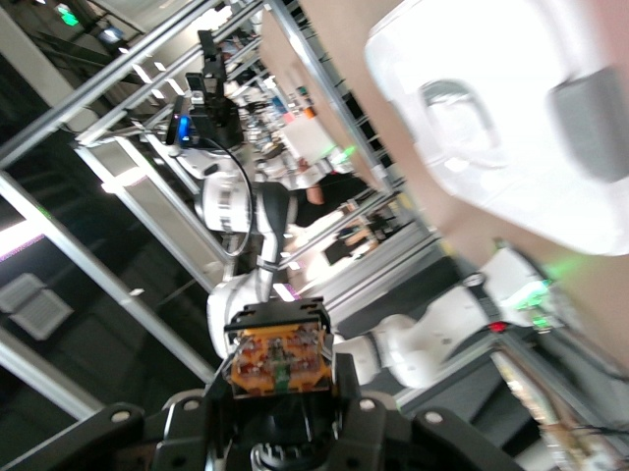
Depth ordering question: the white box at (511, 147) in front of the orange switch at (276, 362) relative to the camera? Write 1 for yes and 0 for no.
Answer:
0
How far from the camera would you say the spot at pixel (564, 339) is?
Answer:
Around 90.9 centimeters
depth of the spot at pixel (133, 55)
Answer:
Around 124.6 centimeters
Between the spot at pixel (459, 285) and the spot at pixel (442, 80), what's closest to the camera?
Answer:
The spot at pixel (442, 80)
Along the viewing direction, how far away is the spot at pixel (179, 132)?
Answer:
Around 49.3 centimeters
